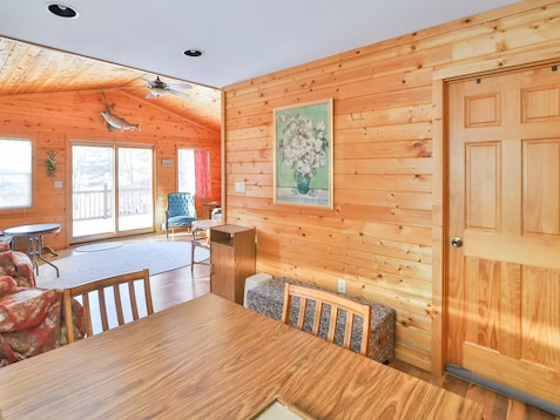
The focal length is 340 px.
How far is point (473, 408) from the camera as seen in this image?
1007mm

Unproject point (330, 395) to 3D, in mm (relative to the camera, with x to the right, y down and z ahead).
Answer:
(147, 556, 1034)

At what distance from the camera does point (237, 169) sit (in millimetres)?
3724

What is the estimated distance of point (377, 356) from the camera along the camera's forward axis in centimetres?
239

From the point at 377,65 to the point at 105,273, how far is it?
166 inches

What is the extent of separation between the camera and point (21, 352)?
1.90m

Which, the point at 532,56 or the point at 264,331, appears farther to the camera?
the point at 532,56

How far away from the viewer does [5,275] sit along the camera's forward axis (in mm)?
2827

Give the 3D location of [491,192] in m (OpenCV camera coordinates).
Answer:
(1.31, -0.11, 2.25)

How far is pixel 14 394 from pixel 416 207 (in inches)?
93.3

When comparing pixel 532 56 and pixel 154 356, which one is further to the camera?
pixel 532 56

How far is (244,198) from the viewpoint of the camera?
3676 mm

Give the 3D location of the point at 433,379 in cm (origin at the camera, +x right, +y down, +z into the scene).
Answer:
(102, 114, 238)

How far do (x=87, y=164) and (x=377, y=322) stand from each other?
6400 mm

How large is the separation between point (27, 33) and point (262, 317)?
7.88 ft

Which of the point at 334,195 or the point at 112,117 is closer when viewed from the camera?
the point at 334,195

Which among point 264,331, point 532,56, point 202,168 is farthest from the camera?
point 202,168

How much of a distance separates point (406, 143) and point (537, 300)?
1.23 meters

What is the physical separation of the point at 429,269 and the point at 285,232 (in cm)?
131

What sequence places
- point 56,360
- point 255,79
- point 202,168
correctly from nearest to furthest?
point 56,360 → point 255,79 → point 202,168

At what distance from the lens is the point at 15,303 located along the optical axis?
6.27 feet

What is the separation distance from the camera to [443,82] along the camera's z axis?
7.67 feet

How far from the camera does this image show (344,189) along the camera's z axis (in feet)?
9.32
